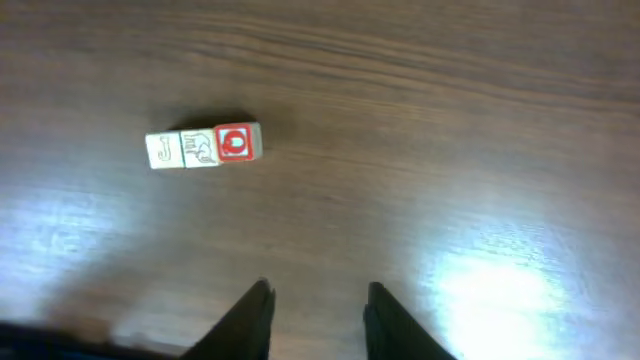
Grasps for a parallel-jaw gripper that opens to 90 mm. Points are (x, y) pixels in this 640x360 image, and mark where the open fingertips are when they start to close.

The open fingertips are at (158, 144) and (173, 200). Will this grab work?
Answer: No

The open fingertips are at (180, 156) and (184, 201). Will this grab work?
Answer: No

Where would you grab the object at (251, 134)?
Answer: [[205, 114], [216, 173]]

